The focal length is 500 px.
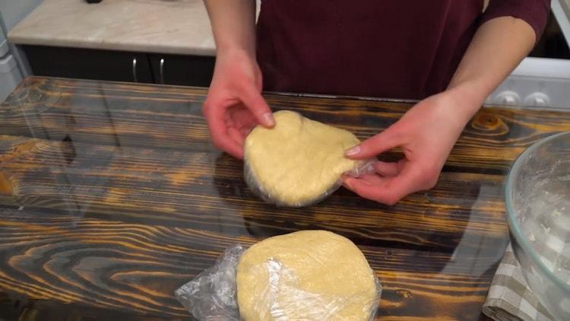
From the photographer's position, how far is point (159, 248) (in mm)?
759

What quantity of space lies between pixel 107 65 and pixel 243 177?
36.0 inches

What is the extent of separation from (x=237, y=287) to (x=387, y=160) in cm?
36

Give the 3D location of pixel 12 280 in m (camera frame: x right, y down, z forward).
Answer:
(-0.40, 0.18, 0.73)

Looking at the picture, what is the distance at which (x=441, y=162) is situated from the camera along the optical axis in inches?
30.8

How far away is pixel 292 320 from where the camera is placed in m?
0.64

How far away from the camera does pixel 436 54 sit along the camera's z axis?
989mm

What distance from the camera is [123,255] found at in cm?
75

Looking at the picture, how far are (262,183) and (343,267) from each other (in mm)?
192

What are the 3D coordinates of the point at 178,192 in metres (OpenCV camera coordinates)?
(-0.18, 0.05, 0.84)

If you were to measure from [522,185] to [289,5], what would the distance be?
20.4 inches

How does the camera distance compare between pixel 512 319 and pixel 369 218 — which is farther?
pixel 369 218

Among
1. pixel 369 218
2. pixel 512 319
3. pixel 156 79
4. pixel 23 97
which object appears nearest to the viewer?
pixel 512 319

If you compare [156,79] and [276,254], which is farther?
[156,79]

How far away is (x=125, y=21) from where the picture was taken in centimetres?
156

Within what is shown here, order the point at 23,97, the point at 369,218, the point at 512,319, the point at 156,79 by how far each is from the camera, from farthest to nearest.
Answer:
the point at 156,79 > the point at 23,97 > the point at 369,218 > the point at 512,319

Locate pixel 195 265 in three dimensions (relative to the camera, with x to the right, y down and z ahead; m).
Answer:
(-0.13, 0.16, 0.74)

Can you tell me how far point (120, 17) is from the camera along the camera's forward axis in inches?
62.1

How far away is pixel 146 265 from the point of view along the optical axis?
2.42ft

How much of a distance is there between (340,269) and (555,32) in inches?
44.1

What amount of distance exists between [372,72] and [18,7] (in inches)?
49.6

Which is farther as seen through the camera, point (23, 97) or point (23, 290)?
point (23, 97)

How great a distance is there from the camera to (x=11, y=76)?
1610 millimetres
